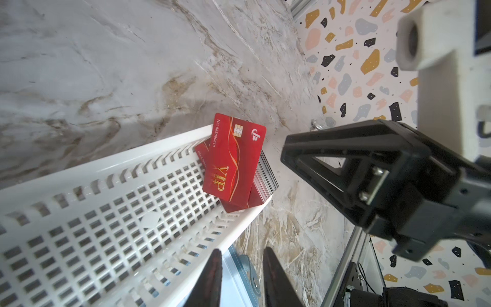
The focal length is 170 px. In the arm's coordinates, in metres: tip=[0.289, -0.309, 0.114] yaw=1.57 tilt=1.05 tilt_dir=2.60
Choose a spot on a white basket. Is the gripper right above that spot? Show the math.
White basket: pixel (82, 255)
Where the gripper would land: (169, 250)
Error right in the picture: about -0.062 m
Error up in the picture: about 0.000 m
Picture right, in the arm's axes = (cos(yaw), sin(yaw)) = (cos(1.57), sin(1.57)) = (0.001, 1.000)
Picture up, in the arm's axes = (-sin(yaw), cos(yaw)) = (-1.000, 0.001)
Move = error right * picture right + error up * picture up = -0.062 * (0.001, 1.000) + 0.000 * (-1.000, 0.001) = (0.000, -0.062) m
Target = tip + move = (0.289, -0.309) + (0.000, -0.062) = (0.289, -0.371) m
Length of the move = sqrt(0.000^2 + (-0.062)^2) = 0.062 m
Lined up (within 0.02 m)? 0.062 >= 0.02, so no
